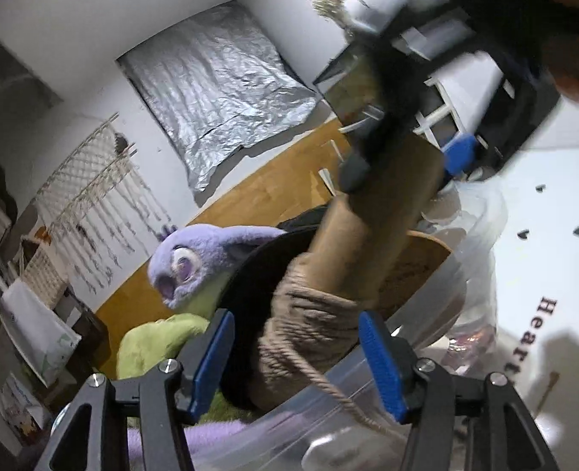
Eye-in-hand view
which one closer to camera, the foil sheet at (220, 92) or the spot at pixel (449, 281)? spot at pixel (449, 281)
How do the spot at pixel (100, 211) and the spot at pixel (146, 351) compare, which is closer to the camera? spot at pixel (146, 351)
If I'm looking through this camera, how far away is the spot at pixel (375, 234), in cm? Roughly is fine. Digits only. 11
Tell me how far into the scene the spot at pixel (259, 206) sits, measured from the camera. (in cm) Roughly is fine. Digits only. 103
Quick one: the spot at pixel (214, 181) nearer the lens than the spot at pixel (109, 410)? No.
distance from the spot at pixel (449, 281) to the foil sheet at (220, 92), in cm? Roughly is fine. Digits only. 115
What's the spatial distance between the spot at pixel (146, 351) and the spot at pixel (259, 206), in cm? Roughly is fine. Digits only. 90
